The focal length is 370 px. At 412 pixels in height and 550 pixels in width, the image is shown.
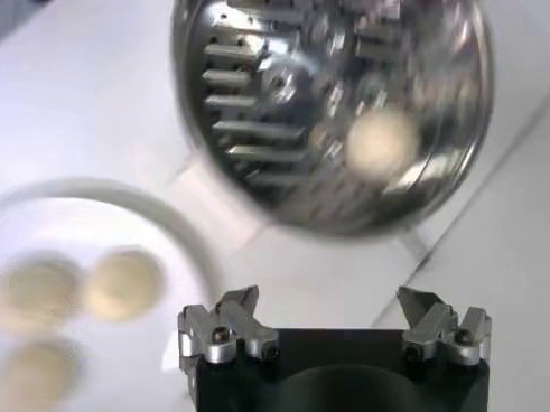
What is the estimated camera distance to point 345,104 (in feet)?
1.226

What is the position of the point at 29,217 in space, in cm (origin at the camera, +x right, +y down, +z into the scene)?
(-28.5, 1.4, 45.8)

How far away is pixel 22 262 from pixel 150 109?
9.08 inches

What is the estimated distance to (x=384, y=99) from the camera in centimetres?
37.7

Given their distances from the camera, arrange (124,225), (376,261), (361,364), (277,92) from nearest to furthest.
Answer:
1. (361,364)
2. (277,92)
3. (124,225)
4. (376,261)

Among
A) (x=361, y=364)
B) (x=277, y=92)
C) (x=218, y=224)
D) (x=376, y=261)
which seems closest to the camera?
(x=361, y=364)

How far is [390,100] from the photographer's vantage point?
37.8cm

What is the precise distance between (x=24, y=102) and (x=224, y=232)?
27.7cm

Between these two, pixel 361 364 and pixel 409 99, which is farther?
pixel 409 99

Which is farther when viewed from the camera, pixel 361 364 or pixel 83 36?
pixel 83 36

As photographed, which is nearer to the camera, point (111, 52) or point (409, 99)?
point (409, 99)

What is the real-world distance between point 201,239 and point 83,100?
21.9 centimetres

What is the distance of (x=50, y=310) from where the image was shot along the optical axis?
18.16 inches

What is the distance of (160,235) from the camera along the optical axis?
467 mm

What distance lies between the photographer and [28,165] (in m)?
0.458

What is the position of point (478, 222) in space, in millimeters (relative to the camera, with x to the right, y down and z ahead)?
(306, 24, 520)

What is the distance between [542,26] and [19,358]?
91.9 centimetres

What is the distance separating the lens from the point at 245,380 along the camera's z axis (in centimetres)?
13.4

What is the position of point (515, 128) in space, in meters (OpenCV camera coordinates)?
(0.412, -0.133, 0.585)

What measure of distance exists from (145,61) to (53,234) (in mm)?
236

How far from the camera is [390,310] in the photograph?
55.1 centimetres

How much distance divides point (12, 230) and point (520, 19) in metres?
0.805

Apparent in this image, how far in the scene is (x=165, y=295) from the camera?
48.3cm
